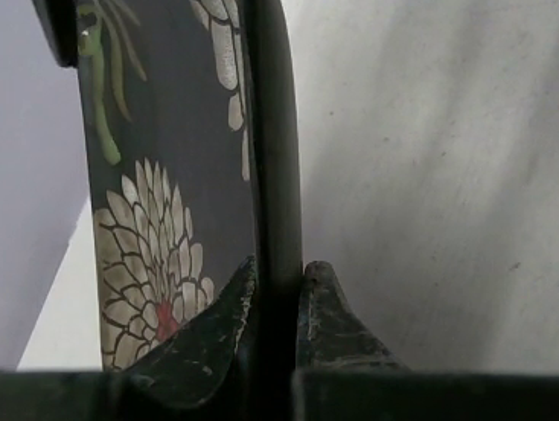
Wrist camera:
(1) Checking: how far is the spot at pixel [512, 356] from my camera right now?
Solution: Close to 195 millimeters.
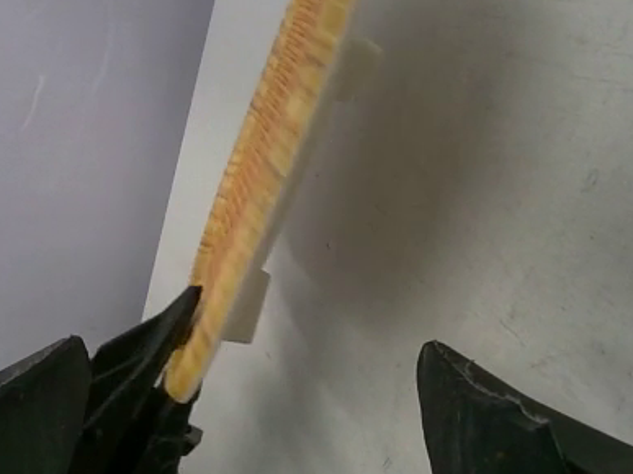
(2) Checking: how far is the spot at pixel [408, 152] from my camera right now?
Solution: Close to 310 millimeters.
